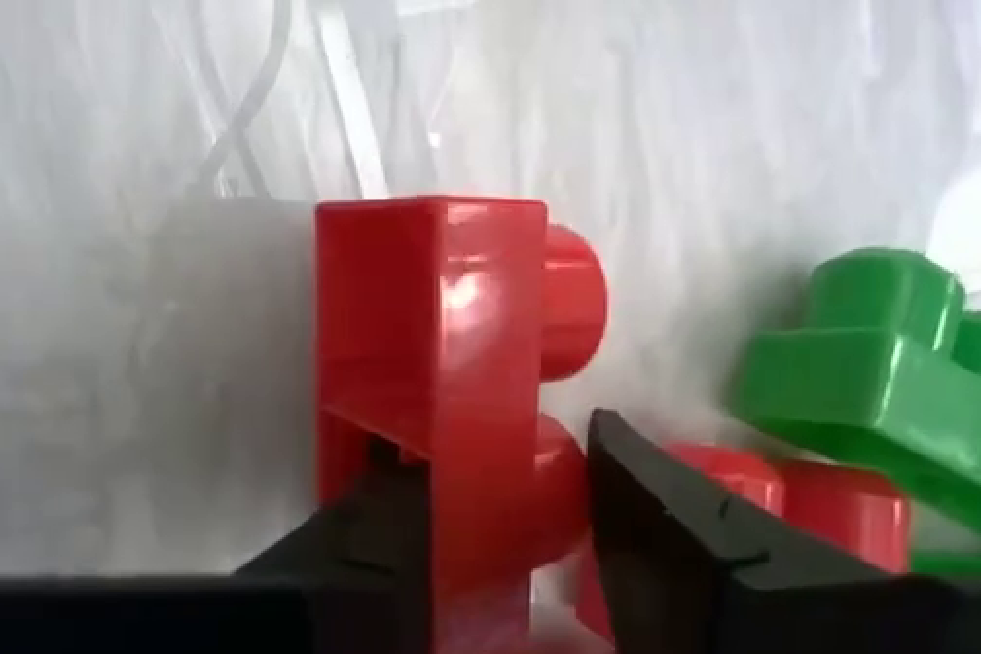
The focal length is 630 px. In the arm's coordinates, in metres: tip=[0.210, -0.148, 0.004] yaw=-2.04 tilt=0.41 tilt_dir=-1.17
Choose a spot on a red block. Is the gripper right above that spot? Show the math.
Red block: at (433, 394)
Going straight down, the gripper lands at: (507, 452)
Gap right in the picture ≈ -0.021 m
Gap up in the picture ≈ 0.014 m
Picture right, in the arm's axes = (cos(yaw), sin(yaw)) = (cos(-2.04), sin(-2.04)) = (-0.452, -0.892)
Picture up, in the arm's axes = (-sin(yaw), cos(yaw)) = (0.892, -0.452)
Move = gap right * picture right + gap up * picture up = -0.021 * (-0.452, -0.892) + 0.014 * (0.892, -0.452) = (0.022, 0.012) m
Goal = tip + move = (0.210, -0.148) + (0.022, 0.012) = (0.232, -0.136) m
Length of the move = sqrt(0.022^2 + 0.012^2) = 0.025 m
Lined up (within 0.02 m)? 0.025 >= 0.02, so no
